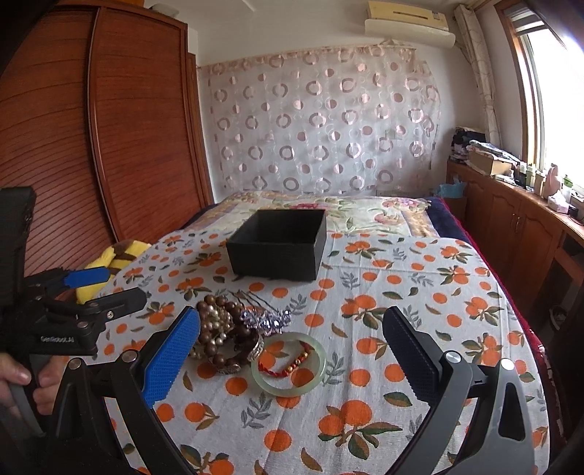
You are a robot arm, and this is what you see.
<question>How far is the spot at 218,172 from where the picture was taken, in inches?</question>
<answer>90.1 in.</answer>
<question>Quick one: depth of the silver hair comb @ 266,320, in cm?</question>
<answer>22.6 cm.</answer>
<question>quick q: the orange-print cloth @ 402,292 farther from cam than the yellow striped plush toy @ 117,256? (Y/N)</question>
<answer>N.</answer>
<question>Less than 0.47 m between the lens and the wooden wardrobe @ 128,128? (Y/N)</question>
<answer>N.</answer>
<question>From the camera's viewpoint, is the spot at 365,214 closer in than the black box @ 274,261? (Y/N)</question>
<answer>N.</answer>
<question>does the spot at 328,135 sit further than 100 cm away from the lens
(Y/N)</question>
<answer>Y.</answer>
